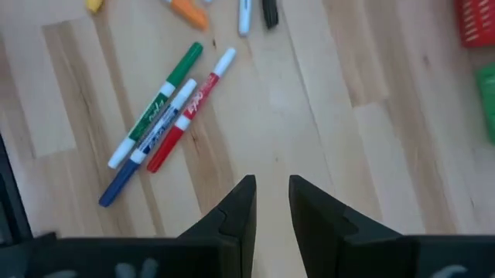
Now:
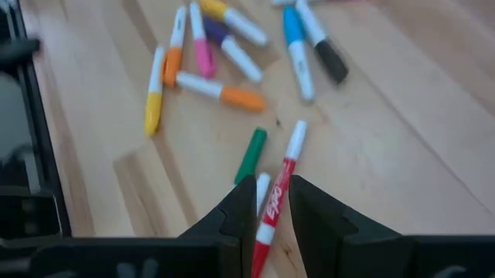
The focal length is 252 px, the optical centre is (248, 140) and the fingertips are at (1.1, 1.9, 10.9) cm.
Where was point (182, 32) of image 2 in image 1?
out of view
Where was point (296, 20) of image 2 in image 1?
out of view
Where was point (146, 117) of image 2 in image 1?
out of view
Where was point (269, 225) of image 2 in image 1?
[187, 118]
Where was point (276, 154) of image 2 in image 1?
[205, 67]
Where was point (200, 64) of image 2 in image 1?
out of view
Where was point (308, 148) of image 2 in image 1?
[231, 71]
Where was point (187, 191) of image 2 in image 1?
[122, 75]
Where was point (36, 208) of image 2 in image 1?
out of view
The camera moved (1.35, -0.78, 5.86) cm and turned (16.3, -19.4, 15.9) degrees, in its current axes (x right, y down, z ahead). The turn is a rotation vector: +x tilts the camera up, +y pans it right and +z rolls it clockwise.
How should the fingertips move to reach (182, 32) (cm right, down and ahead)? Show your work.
In image 1: out of view, so can't triangulate
Depth ≈ 23.9 cm
Right of the camera ≈ -6.3 cm
Down from the camera ≈ -10.4 cm
Offset = (right, down, depth) - fingertips = (-6.3, -10.4, 23.9) - (1.1, 1.9, 10.9) = (-7.4, -12.3, 13.0) cm
Is that point where the fingertips would close? no
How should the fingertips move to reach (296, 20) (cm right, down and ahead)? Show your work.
In image 1: out of view, so can't triangulate
Depth ≈ 21.0 cm
Right of the camera = (x - centre x) × depth / focal length = (296 - 248) × 21.0 / 252 = 4.0 cm
Down from the camera = (y - centre y) × depth / focal length = (20 - 140) × 21.0 / 252 = -10.0 cm
Offset = (right, down, depth) - fingertips = (4.0, -10.0, 21.0) - (1.1, 1.9, 10.9) = (2.9, -11.9, 10.1) cm
Is that point where the fingertips would close? no
